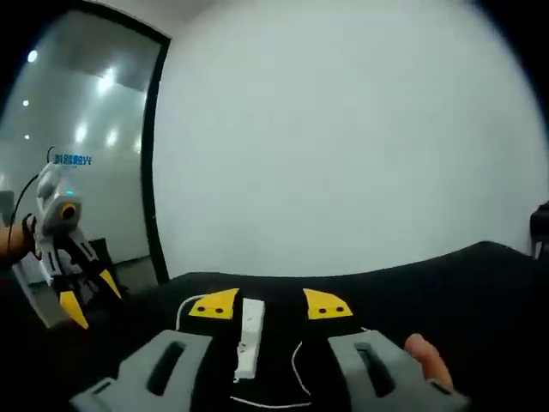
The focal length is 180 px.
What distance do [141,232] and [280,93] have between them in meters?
0.84

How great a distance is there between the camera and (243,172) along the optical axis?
22.59 inches

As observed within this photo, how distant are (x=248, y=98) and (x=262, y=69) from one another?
135mm

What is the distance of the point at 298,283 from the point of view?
0.48 meters

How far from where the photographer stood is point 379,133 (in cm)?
41.4

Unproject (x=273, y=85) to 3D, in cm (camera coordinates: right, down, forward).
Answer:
(-0.2, -40.6, 51.5)

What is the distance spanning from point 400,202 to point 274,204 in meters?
0.37

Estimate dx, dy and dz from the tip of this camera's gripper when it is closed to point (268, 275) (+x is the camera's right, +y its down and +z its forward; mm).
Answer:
(-27, 176, 439)

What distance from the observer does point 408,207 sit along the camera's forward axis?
0.40m

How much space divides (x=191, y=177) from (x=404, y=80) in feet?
2.78

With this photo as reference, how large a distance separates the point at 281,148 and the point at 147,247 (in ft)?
2.53

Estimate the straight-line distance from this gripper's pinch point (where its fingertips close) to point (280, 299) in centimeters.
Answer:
32.1

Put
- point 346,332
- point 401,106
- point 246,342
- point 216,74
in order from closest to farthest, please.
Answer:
point 346,332 → point 246,342 → point 401,106 → point 216,74

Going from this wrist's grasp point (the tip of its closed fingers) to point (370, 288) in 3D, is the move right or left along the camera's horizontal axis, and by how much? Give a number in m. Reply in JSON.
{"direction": "right", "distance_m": 0.217}

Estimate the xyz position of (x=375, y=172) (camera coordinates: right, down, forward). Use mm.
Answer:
(275, -91, 431)

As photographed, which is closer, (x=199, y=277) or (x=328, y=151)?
(x=328, y=151)

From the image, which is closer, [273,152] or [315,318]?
[315,318]

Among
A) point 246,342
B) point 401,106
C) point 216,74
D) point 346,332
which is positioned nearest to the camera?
point 346,332

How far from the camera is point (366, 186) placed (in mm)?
443

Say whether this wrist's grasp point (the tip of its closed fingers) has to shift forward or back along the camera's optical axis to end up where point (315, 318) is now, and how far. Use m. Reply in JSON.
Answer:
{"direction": "back", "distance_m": 0.057}

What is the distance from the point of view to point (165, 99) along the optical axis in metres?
0.73

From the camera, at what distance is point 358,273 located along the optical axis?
0.46 metres

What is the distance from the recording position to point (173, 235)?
0.73m

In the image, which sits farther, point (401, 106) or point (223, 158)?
point (223, 158)

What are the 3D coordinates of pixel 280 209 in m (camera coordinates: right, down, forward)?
(0.019, 0.010, 0.537)

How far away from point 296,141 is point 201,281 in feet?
1.84

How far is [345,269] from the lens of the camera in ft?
1.57
